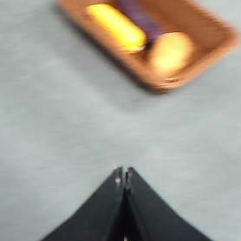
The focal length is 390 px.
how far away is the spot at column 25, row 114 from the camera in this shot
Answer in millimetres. Roughly 604mm from the viewpoint.
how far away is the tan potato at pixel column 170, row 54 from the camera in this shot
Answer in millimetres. Roughly 629mm from the viewpoint.
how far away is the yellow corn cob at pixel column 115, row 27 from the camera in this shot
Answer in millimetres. Roughly 638mm from the viewpoint.
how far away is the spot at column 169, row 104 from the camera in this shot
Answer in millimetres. Roughly 626mm from the viewpoint.
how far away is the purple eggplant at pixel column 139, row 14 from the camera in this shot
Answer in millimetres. Roughly 687mm from the viewpoint.
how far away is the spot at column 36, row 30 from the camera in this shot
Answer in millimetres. Roughly 707mm from the viewpoint.
